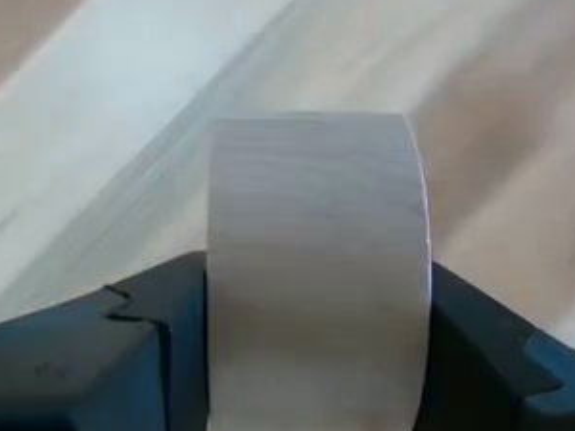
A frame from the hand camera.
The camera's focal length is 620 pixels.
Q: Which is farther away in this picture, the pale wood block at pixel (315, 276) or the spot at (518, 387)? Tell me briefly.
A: The more distant is the pale wood block at pixel (315, 276).
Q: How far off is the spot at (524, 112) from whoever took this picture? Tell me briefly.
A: Somewhere near 19.2 centimeters.
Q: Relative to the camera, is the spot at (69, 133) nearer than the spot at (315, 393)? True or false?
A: false
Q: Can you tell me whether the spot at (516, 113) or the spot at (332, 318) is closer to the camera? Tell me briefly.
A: The spot at (332, 318) is closest.
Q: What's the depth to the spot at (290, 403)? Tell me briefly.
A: The spot at (290, 403) sits about 9.0 centimeters away.
